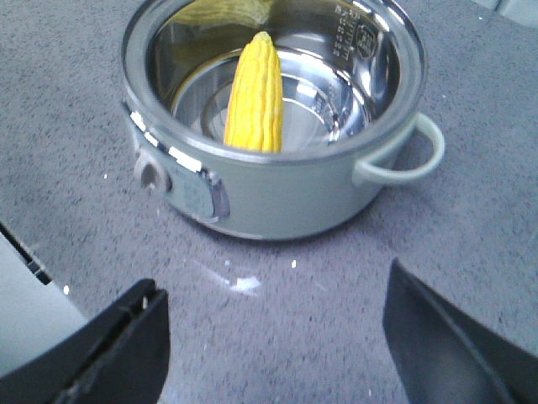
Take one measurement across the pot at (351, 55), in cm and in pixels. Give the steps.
Real size ≈ 22.6 cm
Edge pixels: (125, 119), (430, 119)
Apparent size = 430 − 125 = 305 px
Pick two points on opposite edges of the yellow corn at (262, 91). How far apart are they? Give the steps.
Real size ≈ 4.4 cm
Edge pixels: (232, 90), (282, 92)
Apparent size = √((282 − 232)² + (92 − 90)²) = 50 px
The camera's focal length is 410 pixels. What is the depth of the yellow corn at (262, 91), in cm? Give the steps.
Distance from the camera = focal length × real size ÷ apparent size = 410 × 4.4 ÷ 50 = 36.1 cm
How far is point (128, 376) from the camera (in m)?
0.09
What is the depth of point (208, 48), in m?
0.41
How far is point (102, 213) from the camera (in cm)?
39.5
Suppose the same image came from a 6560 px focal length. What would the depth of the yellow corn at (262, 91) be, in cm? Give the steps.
Distance from the camera = focal length × real size ÷ apparent size = 6560 × 4.4 ÷ 50 = 577.3 cm
